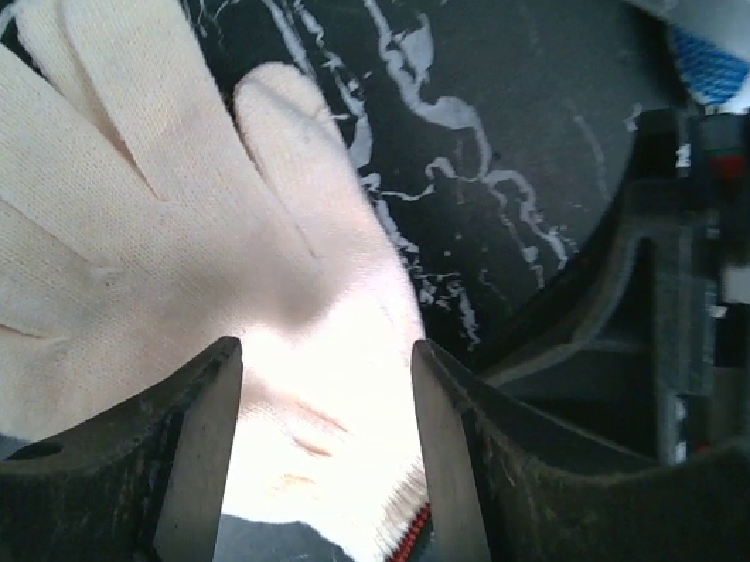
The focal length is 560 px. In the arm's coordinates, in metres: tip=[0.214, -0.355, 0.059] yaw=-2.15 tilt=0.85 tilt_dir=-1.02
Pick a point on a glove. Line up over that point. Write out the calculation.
Glove: pixel (89, 225)
Where the gripper would land: (288, 330)
Offset right in the picture ≈ -0.056 m
Offset up in the picture ≈ 0.033 m
Picture right, in the arm's axes = (cos(yaw), sin(yaw)) = (cos(-2.15), sin(-2.15)) = (-0.547, -0.837)
Picture up, in the arm's axes = (-sin(yaw), cos(yaw)) = (0.837, -0.547)
Move = offset right × picture right + offset up × picture up = -0.056 × (-0.547, -0.837) + 0.033 × (0.837, -0.547) = (0.058, 0.029) m
New position = tip + move = (0.214, -0.355) + (0.058, 0.029) = (0.272, -0.326) m
Length of the move = √(0.058² + 0.029²) = 0.065 m
Lined up before the move (within 0.02 m)? 0.065 ≥ 0.02, so no
